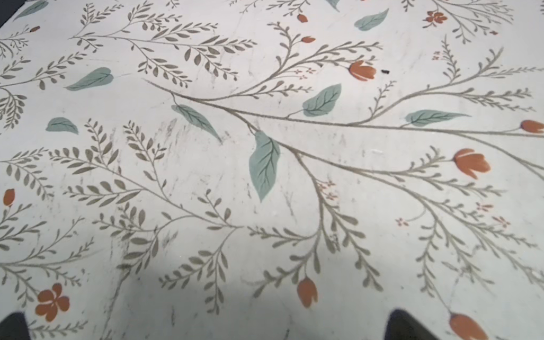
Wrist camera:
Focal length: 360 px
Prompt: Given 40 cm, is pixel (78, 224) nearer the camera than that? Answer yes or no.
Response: yes

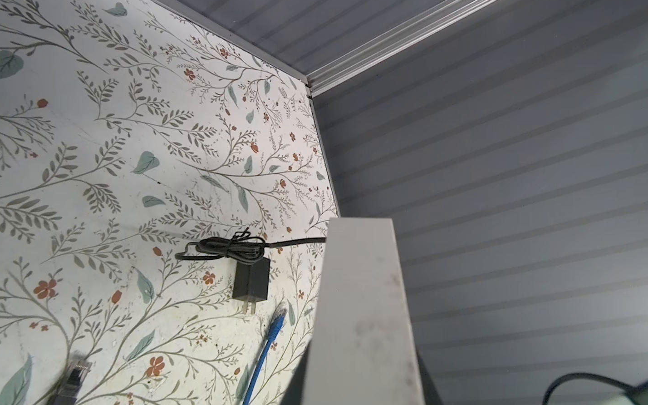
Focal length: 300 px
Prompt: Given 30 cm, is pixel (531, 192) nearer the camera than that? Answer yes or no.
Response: no

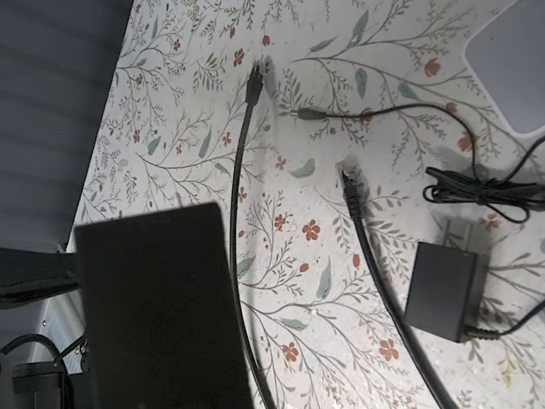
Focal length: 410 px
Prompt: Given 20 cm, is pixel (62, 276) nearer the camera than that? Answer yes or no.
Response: yes

